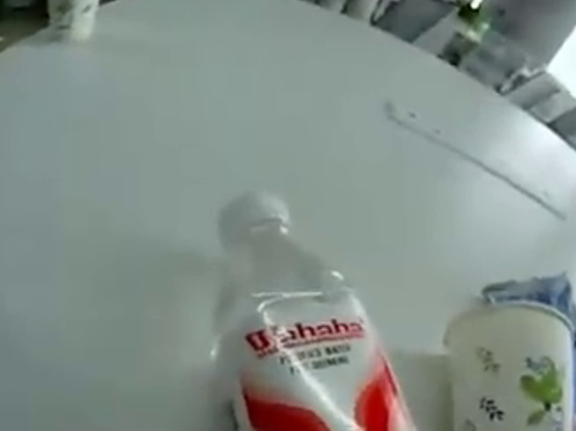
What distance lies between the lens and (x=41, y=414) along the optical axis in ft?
0.344

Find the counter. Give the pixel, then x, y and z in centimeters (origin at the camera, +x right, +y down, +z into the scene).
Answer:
(71, 220), at (-11.5, -0.3, 17.5)

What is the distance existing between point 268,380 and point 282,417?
0.037 feet

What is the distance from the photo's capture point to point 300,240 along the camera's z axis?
0.212m

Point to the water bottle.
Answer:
[314,417]

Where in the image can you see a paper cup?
(511, 391)

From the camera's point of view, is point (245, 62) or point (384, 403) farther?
point (245, 62)

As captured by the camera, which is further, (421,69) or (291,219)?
(421,69)

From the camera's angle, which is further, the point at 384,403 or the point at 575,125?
the point at 575,125

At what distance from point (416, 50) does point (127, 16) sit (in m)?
0.679

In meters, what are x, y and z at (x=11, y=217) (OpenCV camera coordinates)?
(-0.151, -0.009, 0.165)

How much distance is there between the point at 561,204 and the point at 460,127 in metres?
0.192

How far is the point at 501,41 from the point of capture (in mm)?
2590

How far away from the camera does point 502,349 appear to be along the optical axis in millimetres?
129

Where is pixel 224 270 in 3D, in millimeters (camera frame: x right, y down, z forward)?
(-31, 26, 181)

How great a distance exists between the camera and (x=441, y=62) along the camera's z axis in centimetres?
85.1

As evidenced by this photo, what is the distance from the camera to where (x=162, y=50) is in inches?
14.42

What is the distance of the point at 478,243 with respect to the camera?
0.277m

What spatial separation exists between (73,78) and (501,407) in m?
0.384

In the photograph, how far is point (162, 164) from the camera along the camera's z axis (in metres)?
0.226
